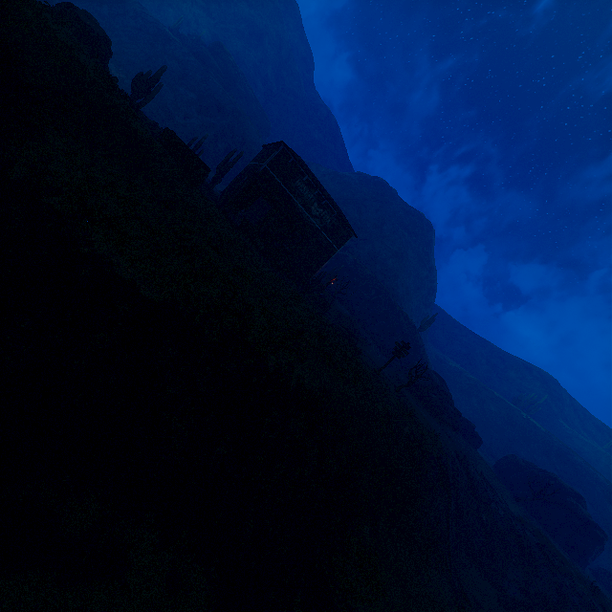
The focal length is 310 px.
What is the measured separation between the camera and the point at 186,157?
19.2 meters

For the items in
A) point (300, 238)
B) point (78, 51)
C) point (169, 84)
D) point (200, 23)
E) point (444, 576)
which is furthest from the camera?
point (200, 23)

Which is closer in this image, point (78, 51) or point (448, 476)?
point (78, 51)

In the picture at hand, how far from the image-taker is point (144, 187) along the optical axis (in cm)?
1512

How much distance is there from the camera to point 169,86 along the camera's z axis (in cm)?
4494

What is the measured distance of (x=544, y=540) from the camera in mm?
25984

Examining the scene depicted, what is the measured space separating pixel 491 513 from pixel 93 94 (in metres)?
39.5

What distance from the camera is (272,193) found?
2278cm

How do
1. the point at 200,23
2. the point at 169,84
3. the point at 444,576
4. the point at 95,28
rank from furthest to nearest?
the point at 200,23, the point at 169,84, the point at 95,28, the point at 444,576

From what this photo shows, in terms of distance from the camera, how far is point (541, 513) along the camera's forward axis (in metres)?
32.4

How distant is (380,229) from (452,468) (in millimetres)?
44994

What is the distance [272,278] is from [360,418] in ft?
31.2

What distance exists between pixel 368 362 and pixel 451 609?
48.0 ft

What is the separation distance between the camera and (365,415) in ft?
54.8

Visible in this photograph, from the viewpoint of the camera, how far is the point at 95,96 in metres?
13.7

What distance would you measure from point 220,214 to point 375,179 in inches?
2485

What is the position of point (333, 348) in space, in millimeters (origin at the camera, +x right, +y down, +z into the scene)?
(1684, 2629, 18906)

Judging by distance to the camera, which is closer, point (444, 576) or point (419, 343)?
point (444, 576)

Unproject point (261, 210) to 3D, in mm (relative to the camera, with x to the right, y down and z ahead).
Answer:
(-4791, -10251, 32969)

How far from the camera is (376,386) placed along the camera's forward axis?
65.2 ft

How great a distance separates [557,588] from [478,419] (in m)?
39.8

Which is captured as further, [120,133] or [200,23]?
[200,23]

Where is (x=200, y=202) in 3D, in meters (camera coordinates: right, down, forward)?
(-6.23, -6.12, 18.05)
